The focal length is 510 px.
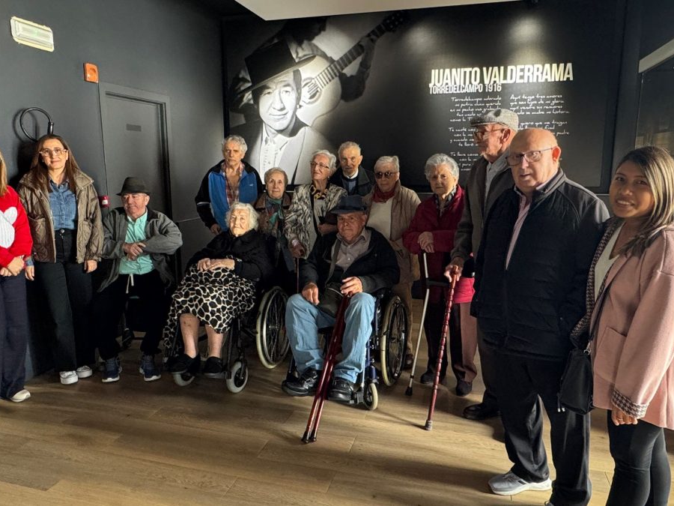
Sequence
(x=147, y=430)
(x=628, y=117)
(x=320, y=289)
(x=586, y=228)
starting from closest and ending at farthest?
(x=586, y=228) → (x=147, y=430) → (x=320, y=289) → (x=628, y=117)

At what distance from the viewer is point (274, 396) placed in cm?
304

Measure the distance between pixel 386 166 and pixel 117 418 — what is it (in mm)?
2149

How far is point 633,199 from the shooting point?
58.4 inches

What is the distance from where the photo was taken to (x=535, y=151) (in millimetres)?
1727

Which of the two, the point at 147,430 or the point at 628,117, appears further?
the point at 628,117

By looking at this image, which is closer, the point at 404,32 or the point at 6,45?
the point at 6,45

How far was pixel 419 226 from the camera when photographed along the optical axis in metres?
3.02

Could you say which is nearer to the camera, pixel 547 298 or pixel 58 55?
pixel 547 298

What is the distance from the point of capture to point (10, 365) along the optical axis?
2923 mm

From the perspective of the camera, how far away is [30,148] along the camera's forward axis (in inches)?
127

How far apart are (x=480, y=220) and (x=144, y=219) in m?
2.12

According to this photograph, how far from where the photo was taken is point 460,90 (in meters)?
4.90

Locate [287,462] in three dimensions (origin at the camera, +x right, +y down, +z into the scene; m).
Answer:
(-0.23, 0.96, 2.36)

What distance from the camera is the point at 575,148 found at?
15.6 ft

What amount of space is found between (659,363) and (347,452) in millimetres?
1482

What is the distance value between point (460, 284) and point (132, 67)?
3.14 meters

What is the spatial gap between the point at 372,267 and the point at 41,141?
82.1 inches

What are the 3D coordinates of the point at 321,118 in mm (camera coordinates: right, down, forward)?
(-158, -1383, 5281)

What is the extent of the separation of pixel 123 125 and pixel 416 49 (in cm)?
278

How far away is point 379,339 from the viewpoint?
2949 millimetres

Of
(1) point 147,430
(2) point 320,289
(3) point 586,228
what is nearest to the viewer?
(3) point 586,228

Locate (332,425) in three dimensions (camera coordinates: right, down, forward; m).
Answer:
(-0.03, 0.91, 2.70)
